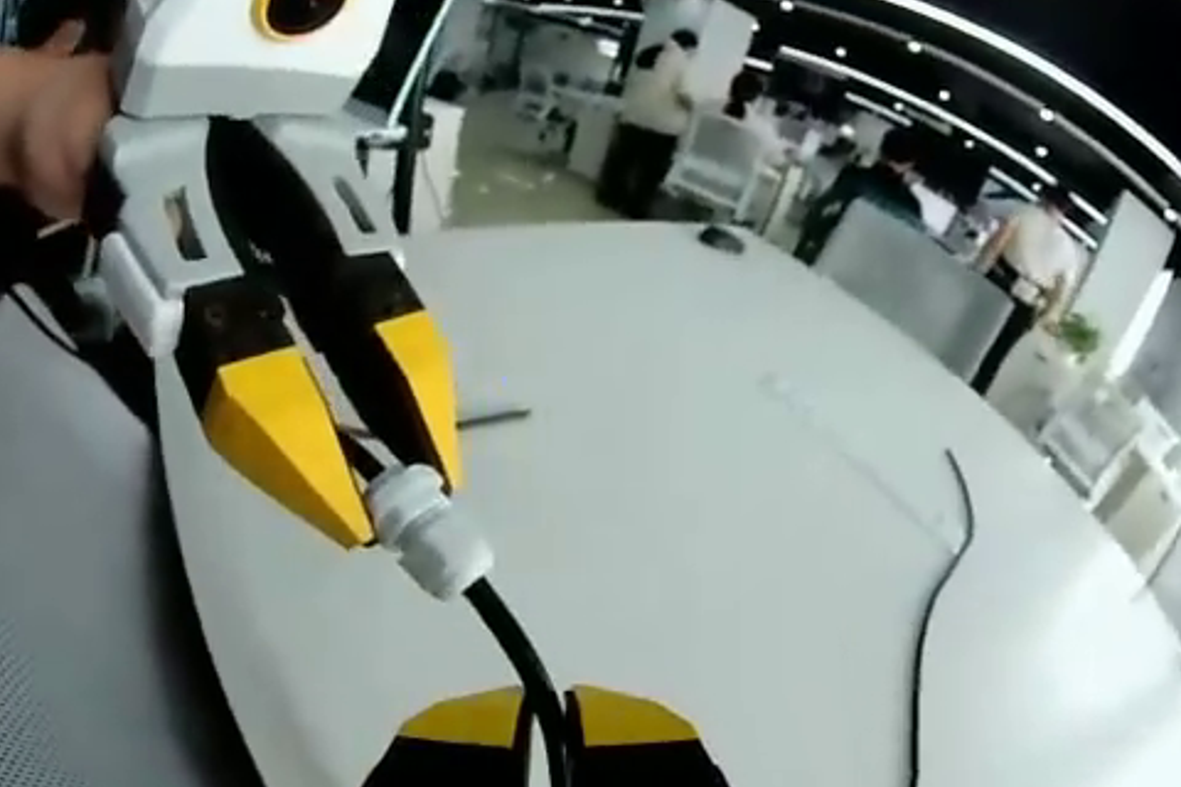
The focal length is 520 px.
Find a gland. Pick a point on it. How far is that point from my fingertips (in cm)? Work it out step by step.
Where the fingertips would meet: at (546, 674), depth ≈ 12.5 cm
Gland: at (424, 525), depth ≈ 11.1 cm
Forward = object depth - fingertip depth = 11.1 - 12.5 = -1.4 cm
Right of the fingertips ≈ -2.7 cm
Down from the fingertips ≈ -4.3 cm
Distance = sqrt(forward^2 + right^2 + down^2) = sqrt((-1.4)^2 + (-2.7)^2 + (-4.3)^2) = 5.3 cm
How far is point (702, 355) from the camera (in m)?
0.569
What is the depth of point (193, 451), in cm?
32.6
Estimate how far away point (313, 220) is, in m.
0.125
